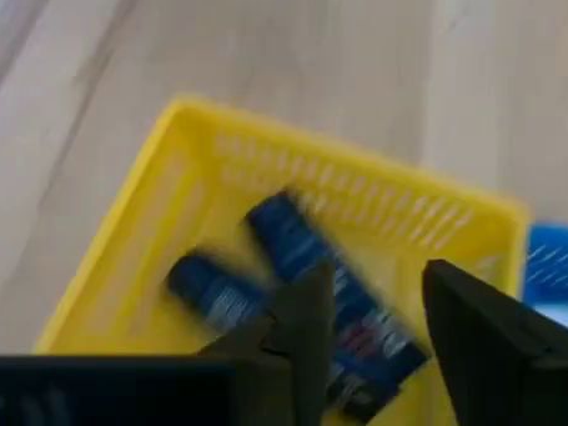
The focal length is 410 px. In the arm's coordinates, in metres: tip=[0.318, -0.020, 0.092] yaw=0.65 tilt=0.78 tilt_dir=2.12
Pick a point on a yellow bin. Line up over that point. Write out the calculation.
Yellow bin: at (124, 237)
Spot straight below the gripper: (348, 315)
Gap right in the picture ≈ -0.087 m
Gap up in the picture ≈ 0.022 m
Picture right, in the arm's axes = (cos(yaw), sin(yaw)) = (cos(0.65), sin(0.65)) = (0.796, 0.605)
Picture up, in the arm's axes = (-sin(yaw), cos(yaw)) = (-0.605, 0.796)
Move = gap right * picture right + gap up * picture up = -0.087 * (0.796, 0.605) + 0.022 * (-0.605, 0.796) = (-0.083, -0.035) m
New position = tip + move = (0.318, -0.020) + (-0.083, -0.035) = (0.235, -0.055) m
Distance to move = sqrt((-0.083)^2 + (-0.035)^2) = 0.090 m
Lined up before the move (within 0.02 m)? 0.090 >= 0.02, so no
